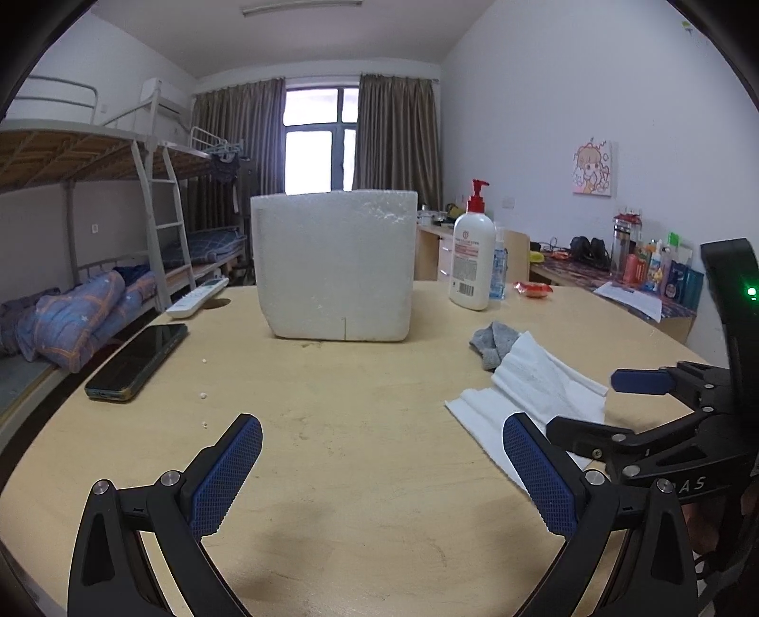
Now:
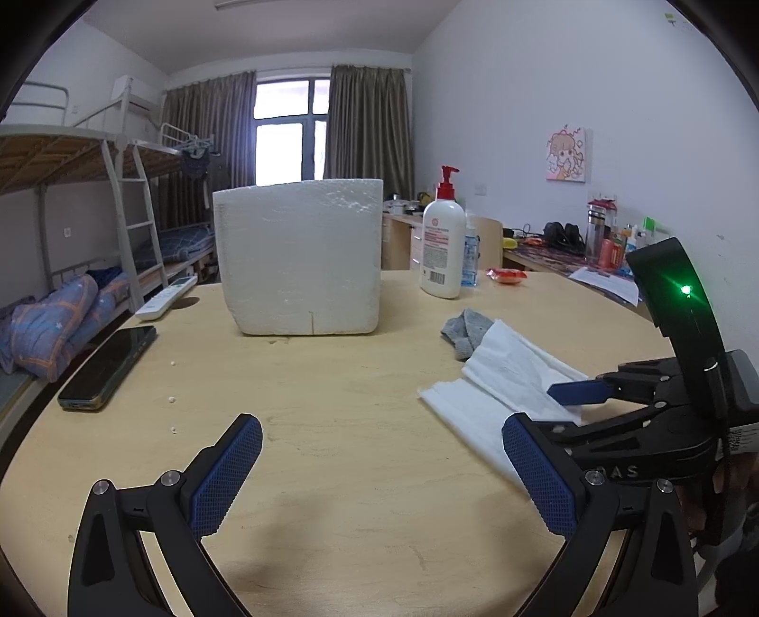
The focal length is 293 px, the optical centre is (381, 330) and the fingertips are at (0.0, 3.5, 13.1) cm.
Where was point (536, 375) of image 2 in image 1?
[561, 385]
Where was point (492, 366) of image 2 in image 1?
[521, 374]
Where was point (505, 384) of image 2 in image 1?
[532, 393]
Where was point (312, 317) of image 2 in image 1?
[345, 323]
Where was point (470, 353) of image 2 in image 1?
[497, 364]
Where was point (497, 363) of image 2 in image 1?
[526, 372]
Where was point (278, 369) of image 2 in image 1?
[309, 372]
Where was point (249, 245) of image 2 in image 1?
[286, 251]
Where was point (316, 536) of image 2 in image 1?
[331, 533]
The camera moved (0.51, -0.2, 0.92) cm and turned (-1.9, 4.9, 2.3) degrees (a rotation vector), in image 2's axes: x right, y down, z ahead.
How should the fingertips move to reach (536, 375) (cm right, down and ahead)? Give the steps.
Match in image 1: (561, 385)
Lens distortion: too large to triangulate
Estimated depth ≈ 22.9 cm
Right of the camera ≈ 13.6 cm
Down from the camera ≈ 3.9 cm
Offset = (right, down, depth) - fingertips = (13.6, 3.9, 22.9) - (0.0, 3.5, 13.1) = (13.6, 0.4, 9.8) cm
Would closing now pinch that exact spot? no
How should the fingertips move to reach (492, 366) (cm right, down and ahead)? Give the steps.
Match in image 1: (521, 374)
Lens distortion: small
With the camera's turn undone = (521, 374) rotated by (1.9, -4.9, -2.3) degrees = (492, 358)
Disparity in y = 358 - 366 = -8 px, too small to triangulate
Estimated depth ≈ 22.7 cm
Right of the camera ≈ 9.1 cm
Down from the camera ≈ 2.9 cm
Offset = (right, down, depth) - fingertips = (9.1, 2.9, 22.7) - (0.0, 3.5, 13.1) = (9.1, -0.6, 9.6) cm
Would closing now pinch that exact spot? no
